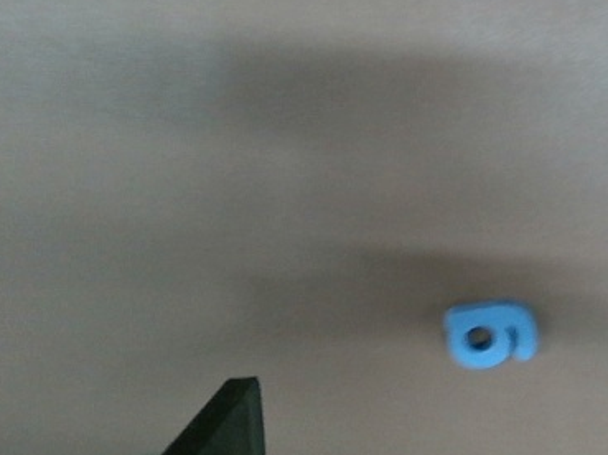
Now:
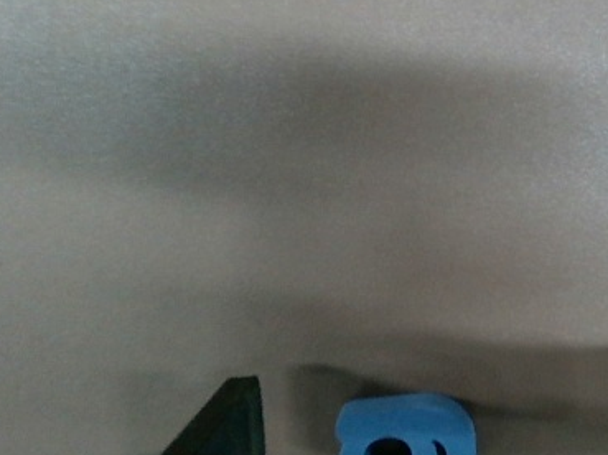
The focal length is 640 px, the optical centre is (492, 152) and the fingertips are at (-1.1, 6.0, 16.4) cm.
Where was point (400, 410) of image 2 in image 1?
[485, 309]
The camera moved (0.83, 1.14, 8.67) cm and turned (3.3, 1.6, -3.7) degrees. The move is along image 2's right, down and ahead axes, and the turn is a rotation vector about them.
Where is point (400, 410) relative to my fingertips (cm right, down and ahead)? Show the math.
Same point in image 1: (485, 309)
Lens distortion: small
With the camera's turn undone = (485, 309) rotated by (-3.3, -1.6, 3.7) degrees = (455, 347)
Parallax in y = 347 - 410 = -63 px
Pixels from centre = 347 - 152 = 195 px
Depth = (focal length · move down - pixels from centre · move ahead) / parallax = (640 · 1.14 - 195 · 8.67) / (-63) = (729.6 - 1690.65) / (-63) = -961.05 / (-63) = 15.3 cm
Right of the camera = (x - centre x) · depth / focal length = (400 - 492) · 15.3 / 640 = -2.2 cm
Down from the camera = (y - centre y) · depth / focal length = (410 - 152) · 15.3 / 640 = 6.2 cm
Offset = (right, down, depth) - fingertips = (-2.2, 6.2, 15.3) - (-1.1, 6.0, 16.4) = (-1.1, 0.2, -1.1) cm
If I closed now, would that point be between the fingertips? yes
